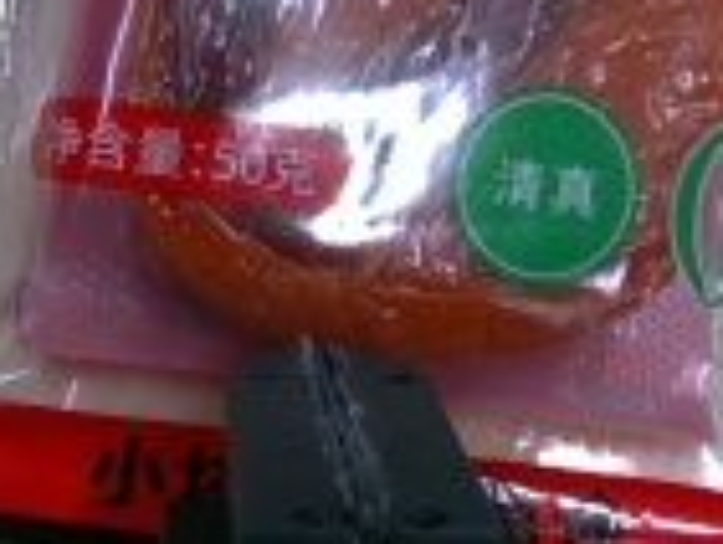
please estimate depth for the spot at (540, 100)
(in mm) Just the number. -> 114
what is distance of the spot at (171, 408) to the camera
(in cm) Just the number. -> 9.9
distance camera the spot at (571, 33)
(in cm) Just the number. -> 11.6
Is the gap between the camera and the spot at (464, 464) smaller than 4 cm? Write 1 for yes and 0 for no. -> 0
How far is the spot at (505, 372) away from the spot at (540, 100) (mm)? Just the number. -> 29
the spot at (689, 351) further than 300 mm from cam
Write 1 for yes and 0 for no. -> 0
